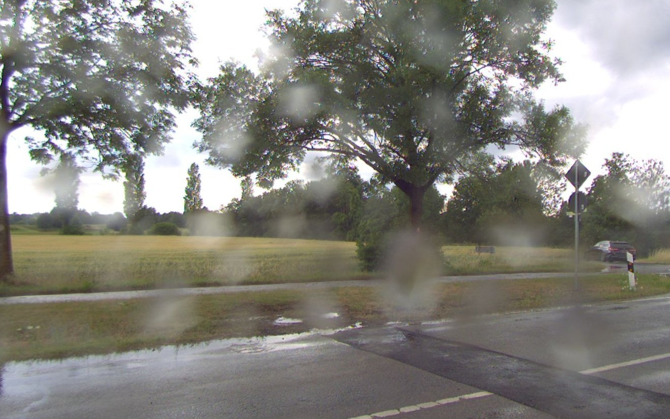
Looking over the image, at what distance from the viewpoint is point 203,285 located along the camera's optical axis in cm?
1340

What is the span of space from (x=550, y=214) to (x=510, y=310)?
217 ft

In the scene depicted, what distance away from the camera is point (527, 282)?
559 inches

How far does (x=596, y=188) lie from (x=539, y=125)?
133 feet

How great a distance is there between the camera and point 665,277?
15.3 meters

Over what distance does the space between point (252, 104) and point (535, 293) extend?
11.2 m

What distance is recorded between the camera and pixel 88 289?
12.9 metres

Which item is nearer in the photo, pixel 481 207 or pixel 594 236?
pixel 594 236

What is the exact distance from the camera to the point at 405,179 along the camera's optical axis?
66.4 feet

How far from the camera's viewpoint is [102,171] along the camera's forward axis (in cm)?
1678

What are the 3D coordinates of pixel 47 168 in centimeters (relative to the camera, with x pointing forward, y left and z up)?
(1529, 873, 119)

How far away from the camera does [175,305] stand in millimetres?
9764

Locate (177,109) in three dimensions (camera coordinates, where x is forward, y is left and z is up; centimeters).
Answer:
(1389, 434, 266)

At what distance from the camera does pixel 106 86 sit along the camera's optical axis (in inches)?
488

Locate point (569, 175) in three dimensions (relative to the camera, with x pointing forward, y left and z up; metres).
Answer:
(13.94, -6.53, 0.90)

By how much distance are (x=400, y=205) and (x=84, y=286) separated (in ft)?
215

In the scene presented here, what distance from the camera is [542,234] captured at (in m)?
65.8

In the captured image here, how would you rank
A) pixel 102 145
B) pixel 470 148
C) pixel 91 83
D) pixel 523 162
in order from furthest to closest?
pixel 523 162
pixel 470 148
pixel 102 145
pixel 91 83

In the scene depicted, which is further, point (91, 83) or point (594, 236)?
point (594, 236)

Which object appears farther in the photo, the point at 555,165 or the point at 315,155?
the point at 315,155

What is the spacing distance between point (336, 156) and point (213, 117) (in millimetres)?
8549

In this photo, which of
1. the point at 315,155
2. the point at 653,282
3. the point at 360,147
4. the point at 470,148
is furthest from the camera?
the point at 315,155

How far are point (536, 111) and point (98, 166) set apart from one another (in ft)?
53.7
